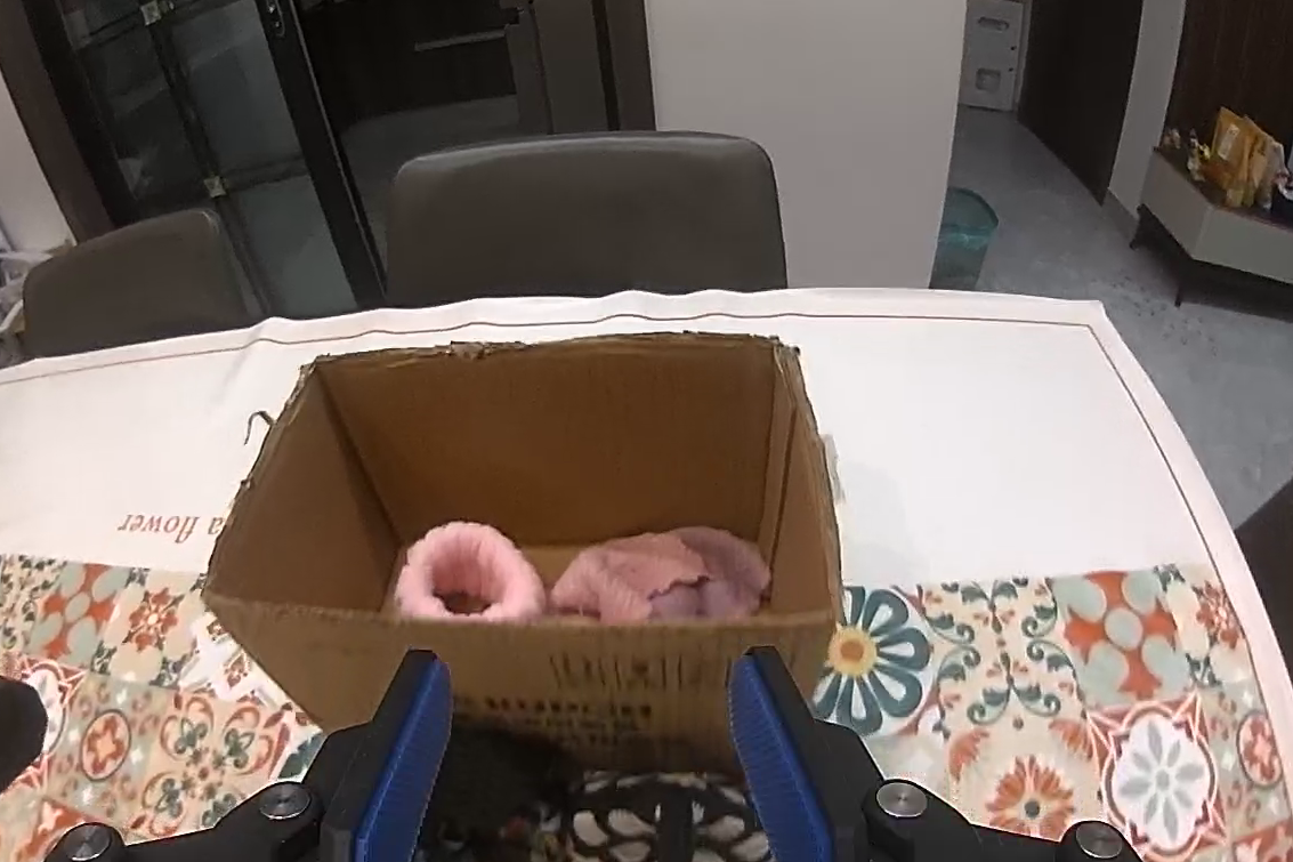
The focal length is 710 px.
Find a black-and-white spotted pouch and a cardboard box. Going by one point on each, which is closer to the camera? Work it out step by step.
Black-and-white spotted pouch: pixel (651, 824), depth ≈ 25.0 cm
Cardboard box: pixel (581, 443), depth ≈ 35.7 cm
Compare the depths: 25.0 < 35.7
Closer to the camera: black-and-white spotted pouch
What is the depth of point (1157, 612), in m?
0.329
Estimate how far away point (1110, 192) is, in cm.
196.8
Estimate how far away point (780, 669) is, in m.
0.109
